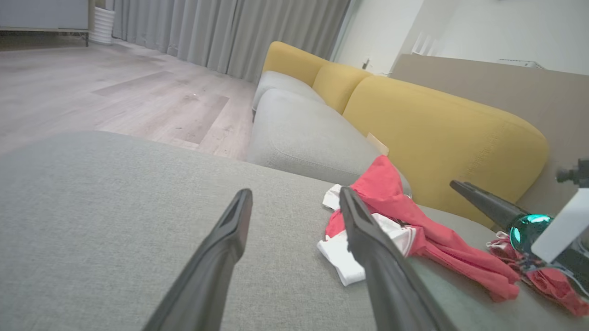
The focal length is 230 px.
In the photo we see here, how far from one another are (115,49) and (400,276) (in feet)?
11.153

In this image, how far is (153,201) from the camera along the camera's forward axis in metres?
0.267

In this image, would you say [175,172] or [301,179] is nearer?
[175,172]

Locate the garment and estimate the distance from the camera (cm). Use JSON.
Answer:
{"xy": [405, 225], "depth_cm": 32.8}

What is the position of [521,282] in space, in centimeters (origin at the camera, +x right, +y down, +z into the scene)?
(42.1, 19.8, 39.4)

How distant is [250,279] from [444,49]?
2.117m

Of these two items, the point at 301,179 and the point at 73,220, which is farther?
the point at 301,179

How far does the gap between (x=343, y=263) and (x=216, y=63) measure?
3.759 metres

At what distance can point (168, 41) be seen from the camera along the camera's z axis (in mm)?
3105

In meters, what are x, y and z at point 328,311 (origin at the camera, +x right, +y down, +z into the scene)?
(0.034, 0.135, 0.221)

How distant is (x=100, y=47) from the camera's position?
227.5 cm

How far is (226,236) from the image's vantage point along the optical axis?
0.253 feet

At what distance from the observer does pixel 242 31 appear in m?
3.184

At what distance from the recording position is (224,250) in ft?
0.241

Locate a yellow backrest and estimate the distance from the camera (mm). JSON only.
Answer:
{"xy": [437, 138], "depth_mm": 812}

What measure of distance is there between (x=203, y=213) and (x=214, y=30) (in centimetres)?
369.4

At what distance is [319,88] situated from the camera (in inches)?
93.57

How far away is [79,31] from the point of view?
198.0 centimetres
